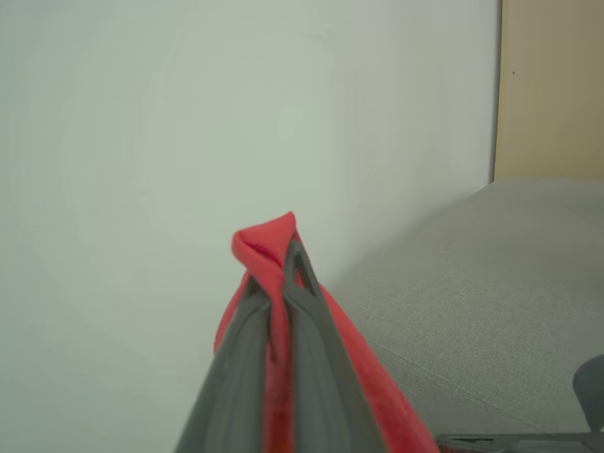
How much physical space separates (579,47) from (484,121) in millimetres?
384

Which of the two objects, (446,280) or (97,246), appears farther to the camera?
(446,280)

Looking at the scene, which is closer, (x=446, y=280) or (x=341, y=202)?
(x=446, y=280)

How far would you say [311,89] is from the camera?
27.06 inches

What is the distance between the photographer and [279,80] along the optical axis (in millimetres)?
630

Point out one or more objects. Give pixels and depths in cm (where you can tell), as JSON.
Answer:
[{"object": "beige panel", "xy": [592, 88], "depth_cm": 98.7}, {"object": "red cloth", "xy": [262, 242]}, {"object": "seat", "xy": [503, 282], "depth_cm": 55.3}]

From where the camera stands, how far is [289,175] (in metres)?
0.682

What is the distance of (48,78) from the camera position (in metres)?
0.378

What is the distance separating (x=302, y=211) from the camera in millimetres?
720

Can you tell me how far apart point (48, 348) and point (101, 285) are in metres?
0.118

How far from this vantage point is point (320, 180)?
2.458ft

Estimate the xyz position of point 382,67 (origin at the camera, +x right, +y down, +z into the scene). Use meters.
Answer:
(0.213, -0.424, 0.829)

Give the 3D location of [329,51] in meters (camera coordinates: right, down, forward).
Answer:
(0.063, -0.398, 0.703)

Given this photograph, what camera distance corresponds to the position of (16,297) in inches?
15.00

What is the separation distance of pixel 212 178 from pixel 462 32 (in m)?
1.071

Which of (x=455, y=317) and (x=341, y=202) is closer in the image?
(x=455, y=317)

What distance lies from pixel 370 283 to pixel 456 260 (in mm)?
191

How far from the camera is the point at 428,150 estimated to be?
1.052 metres
